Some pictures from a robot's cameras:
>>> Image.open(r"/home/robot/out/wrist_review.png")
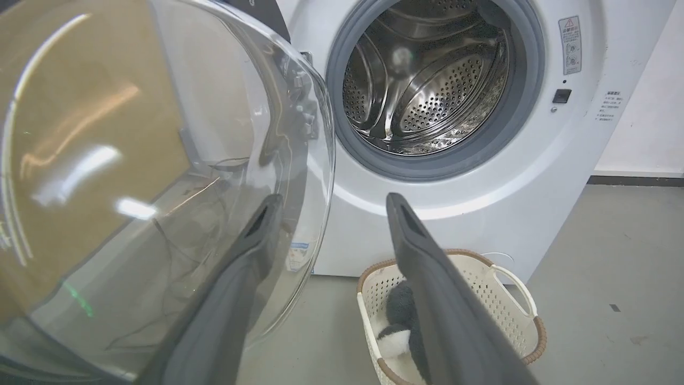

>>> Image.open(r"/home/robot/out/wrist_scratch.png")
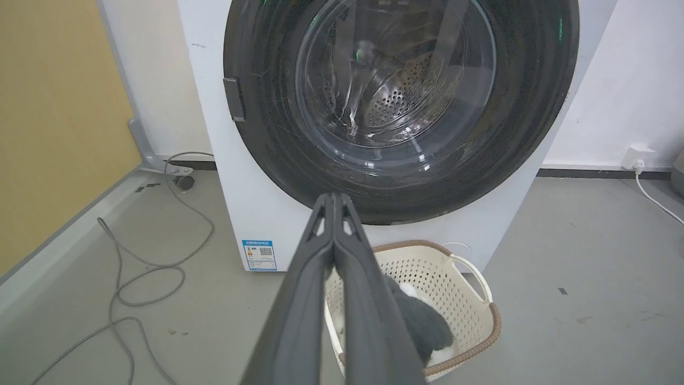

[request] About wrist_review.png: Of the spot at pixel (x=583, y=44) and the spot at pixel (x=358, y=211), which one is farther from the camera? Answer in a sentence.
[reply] The spot at pixel (x=358, y=211) is further.
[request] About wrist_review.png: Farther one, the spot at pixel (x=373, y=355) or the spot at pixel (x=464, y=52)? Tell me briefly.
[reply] The spot at pixel (x=464, y=52), by depth.
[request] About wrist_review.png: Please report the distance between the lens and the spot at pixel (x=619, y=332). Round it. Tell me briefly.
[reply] Roughly 0.55 m from the viewpoint.
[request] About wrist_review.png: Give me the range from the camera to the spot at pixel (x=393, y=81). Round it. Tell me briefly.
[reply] About 0.77 m.
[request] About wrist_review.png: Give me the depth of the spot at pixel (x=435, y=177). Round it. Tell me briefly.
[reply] Looks like 0.51 m.
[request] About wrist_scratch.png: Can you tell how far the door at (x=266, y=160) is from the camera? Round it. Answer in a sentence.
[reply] It's roughly 0.44 m from the lens.
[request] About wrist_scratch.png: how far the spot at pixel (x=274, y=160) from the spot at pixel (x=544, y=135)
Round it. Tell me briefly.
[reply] Roughly 0.43 m in a straight line.
